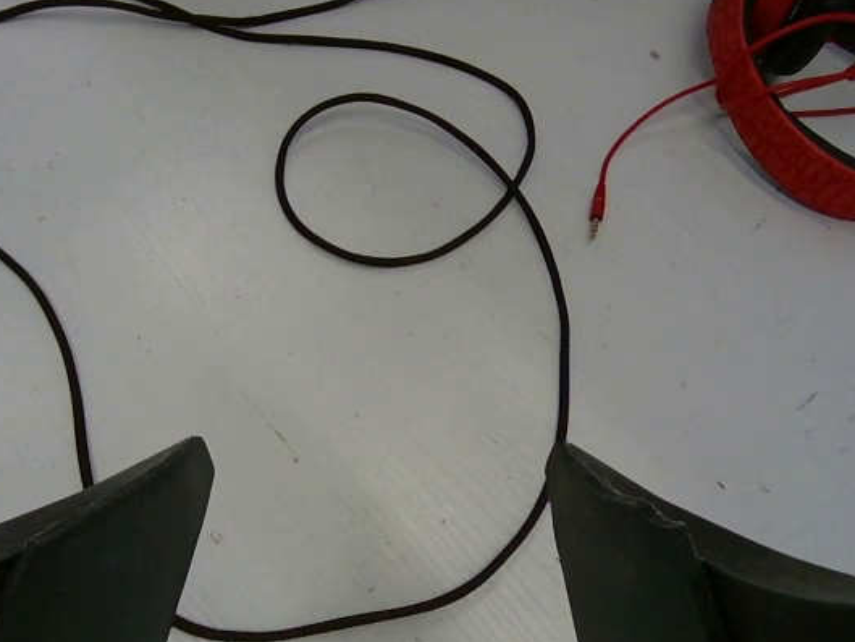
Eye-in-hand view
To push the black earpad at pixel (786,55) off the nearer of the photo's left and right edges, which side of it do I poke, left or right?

Left

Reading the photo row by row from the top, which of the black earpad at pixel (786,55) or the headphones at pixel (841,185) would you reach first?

The black earpad

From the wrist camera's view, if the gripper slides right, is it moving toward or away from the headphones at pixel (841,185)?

Toward

